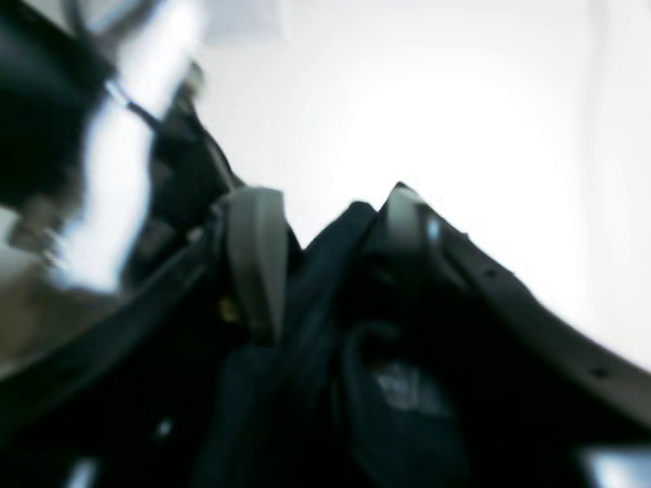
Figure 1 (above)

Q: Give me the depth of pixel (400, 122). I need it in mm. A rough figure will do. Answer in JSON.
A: {"result_mm": 276}
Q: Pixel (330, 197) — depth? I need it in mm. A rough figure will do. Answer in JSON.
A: {"result_mm": 241}
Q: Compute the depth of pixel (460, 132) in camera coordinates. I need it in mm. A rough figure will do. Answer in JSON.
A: {"result_mm": 273}
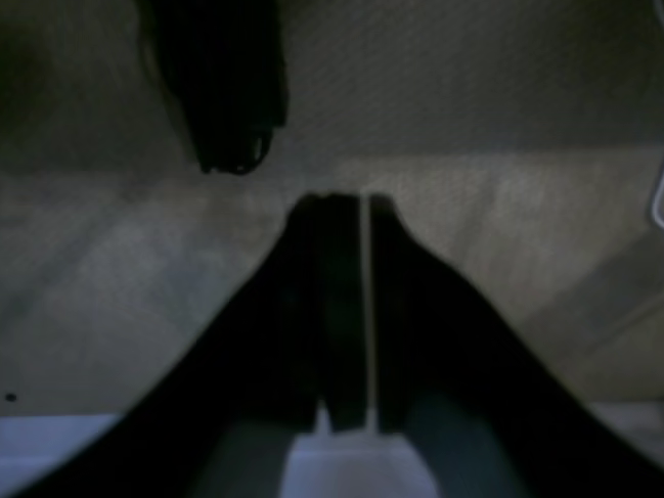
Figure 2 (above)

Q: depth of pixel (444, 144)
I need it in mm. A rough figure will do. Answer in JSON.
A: {"result_mm": 694}
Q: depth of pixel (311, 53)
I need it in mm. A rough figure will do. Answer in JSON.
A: {"result_mm": 610}
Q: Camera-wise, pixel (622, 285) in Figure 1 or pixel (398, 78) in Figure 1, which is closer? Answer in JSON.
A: {"result": "pixel (622, 285) in Figure 1"}
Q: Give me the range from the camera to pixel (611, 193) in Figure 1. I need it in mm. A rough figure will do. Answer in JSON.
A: {"result_mm": 250}
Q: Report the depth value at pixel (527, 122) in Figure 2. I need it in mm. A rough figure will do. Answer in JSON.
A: {"result_mm": 670}
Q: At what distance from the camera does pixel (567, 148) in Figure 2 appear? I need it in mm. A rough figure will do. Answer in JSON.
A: {"result_mm": 696}
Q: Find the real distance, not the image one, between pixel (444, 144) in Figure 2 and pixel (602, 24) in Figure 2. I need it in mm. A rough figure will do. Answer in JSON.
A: {"result_mm": 210}
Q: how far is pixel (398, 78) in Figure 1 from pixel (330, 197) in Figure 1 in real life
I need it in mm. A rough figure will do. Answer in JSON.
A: {"result_mm": 130}
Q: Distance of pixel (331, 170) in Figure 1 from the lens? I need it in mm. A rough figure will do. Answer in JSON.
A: {"result_mm": 251}
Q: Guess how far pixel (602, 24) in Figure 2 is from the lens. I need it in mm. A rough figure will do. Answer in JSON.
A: {"result_mm": 585}
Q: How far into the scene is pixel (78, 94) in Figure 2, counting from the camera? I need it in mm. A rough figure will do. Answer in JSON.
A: {"result_mm": 635}
